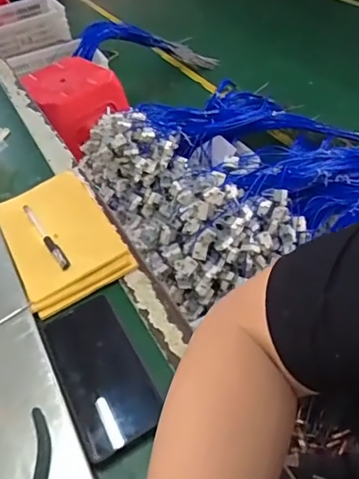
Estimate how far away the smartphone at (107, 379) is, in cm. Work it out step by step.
Edges: (66, 310), (131, 443)
True size across the view ≈ 14.9 cm
Size in the image = √((131 − 66)² + (443 − 310)²) = 148 px
Focal length ≈ 470 px
Distance = focal length × true size ÷ size in the image = 470 × 14.9 ÷ 148 = 47.3 cm
